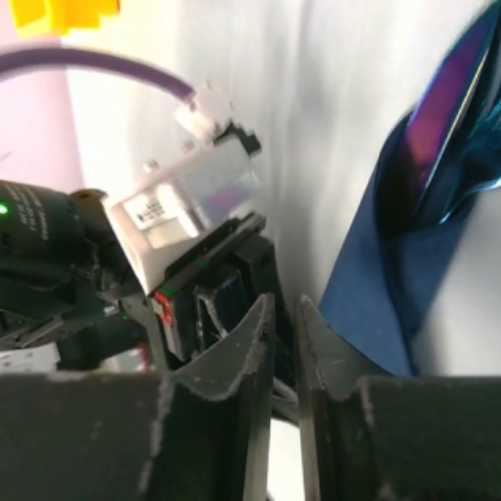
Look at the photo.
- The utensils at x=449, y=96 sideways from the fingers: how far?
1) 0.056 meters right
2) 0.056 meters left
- 1
